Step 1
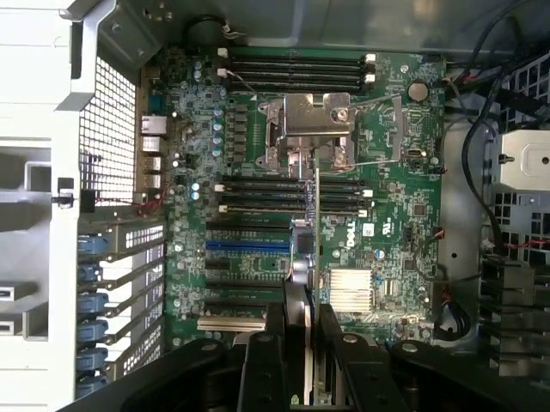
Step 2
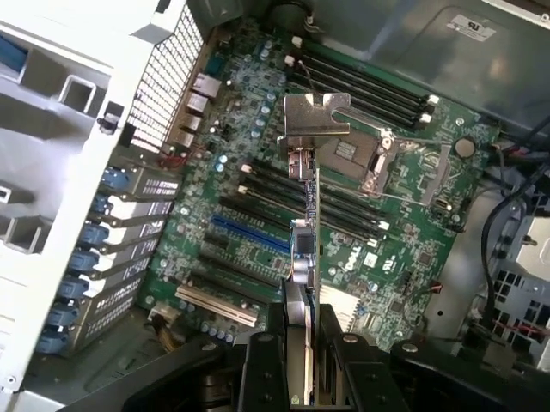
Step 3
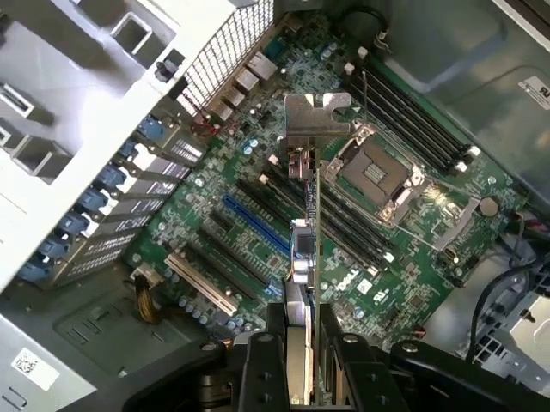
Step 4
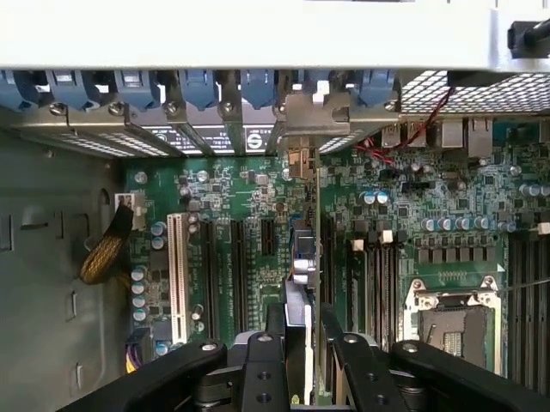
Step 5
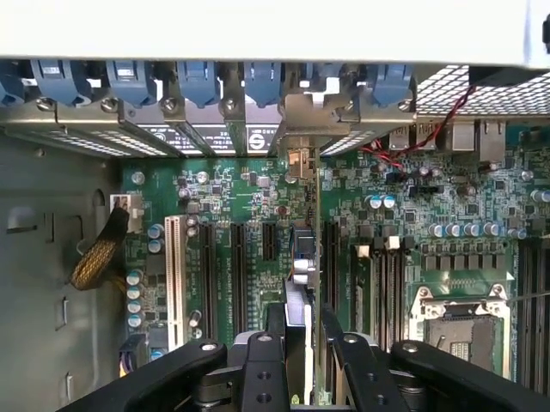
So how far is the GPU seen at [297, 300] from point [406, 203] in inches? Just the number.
5.1

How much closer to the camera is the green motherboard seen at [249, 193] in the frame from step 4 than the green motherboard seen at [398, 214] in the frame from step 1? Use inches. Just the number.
4.5

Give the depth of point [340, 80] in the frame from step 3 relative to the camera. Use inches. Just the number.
13.3

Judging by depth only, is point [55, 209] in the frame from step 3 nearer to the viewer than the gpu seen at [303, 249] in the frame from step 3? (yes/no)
No.

